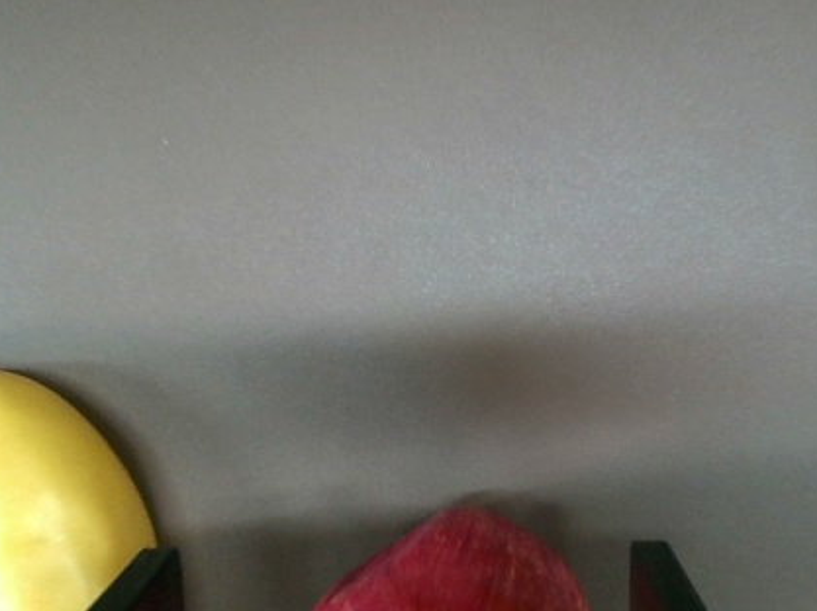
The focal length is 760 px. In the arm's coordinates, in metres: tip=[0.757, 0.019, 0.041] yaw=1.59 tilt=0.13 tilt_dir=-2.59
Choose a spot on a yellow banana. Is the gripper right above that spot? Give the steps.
Yellow banana: at (24, 502)
Spot straight below the gripper: (422, 532)
Offset right in the picture ≈ -0.101 m
Offset up in the picture ≈ 0.007 m
Picture right, in the arm's axes = (cos(yaw), sin(yaw)) = (cos(1.59), sin(1.59)) = (-0.019, 1.000)
Picture up, in the arm's axes = (-sin(yaw), cos(yaw)) = (-1.000, -0.019)
Move = offset right * picture right + offset up * picture up = -0.101 * (-0.019, 1.000) + 0.007 * (-1.000, -0.019) = (-0.005, -0.101) m
Target = tip + move = (0.757, 0.019) + (-0.005, -0.101) = (0.752, -0.082) m
Length of the move = sqrt((-0.005)^2 + (-0.101)^2) = 0.101 m
Lined up (within 0.02 m)? 0.101 >= 0.02, so no
